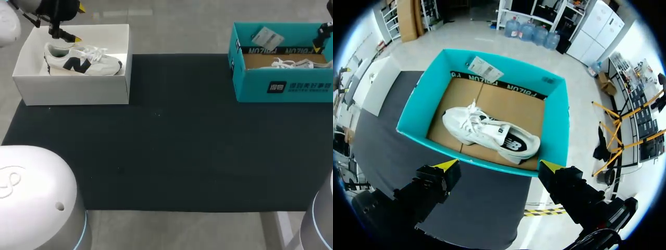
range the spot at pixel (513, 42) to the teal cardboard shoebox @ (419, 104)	85.0 in
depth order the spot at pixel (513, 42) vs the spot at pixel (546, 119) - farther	The spot at pixel (513, 42)
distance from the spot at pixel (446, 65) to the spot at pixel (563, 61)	90.6 in
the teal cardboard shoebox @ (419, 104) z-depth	9.7 in
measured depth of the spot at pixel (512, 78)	13.8 in
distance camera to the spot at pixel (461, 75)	15.2 in
